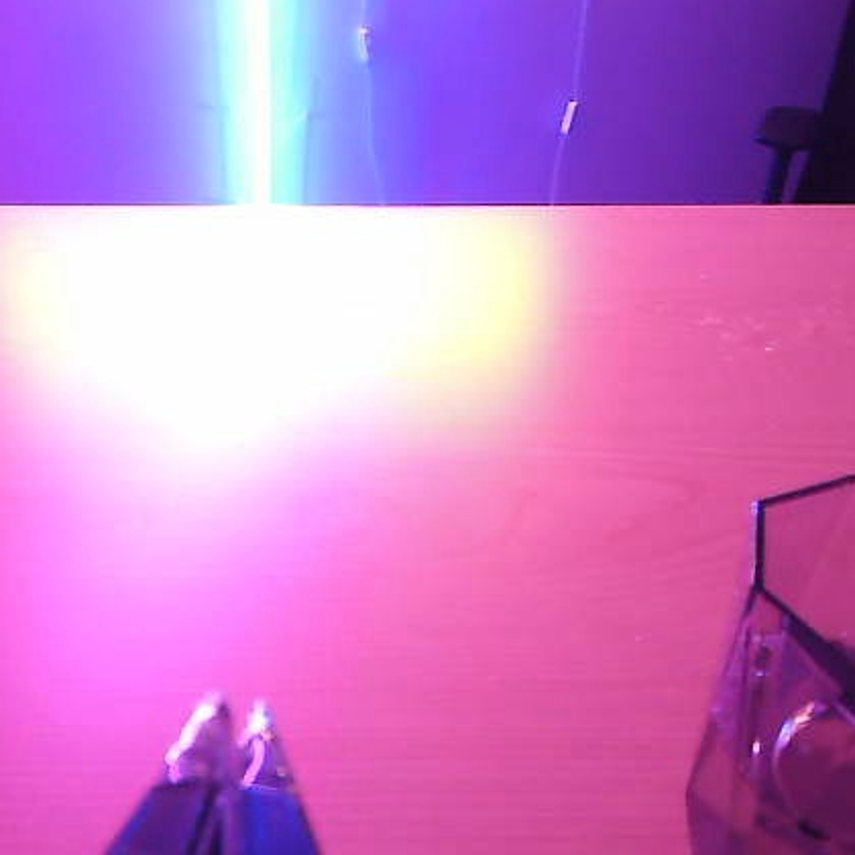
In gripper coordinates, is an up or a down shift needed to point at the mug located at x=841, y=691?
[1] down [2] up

1

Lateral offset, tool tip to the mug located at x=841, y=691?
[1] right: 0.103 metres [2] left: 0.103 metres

1

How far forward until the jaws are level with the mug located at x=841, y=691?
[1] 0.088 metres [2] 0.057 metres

2

